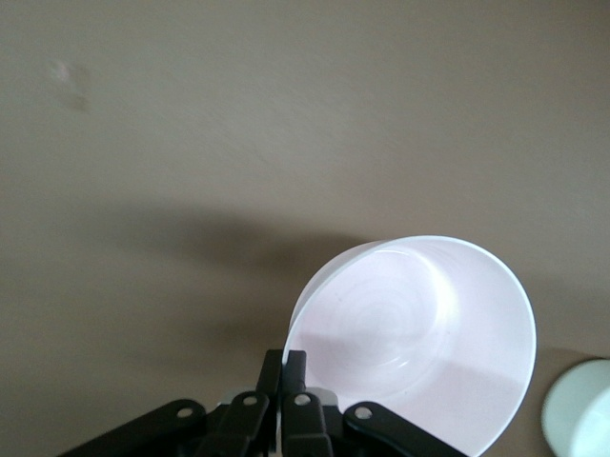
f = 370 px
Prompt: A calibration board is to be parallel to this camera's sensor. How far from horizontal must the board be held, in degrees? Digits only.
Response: 10

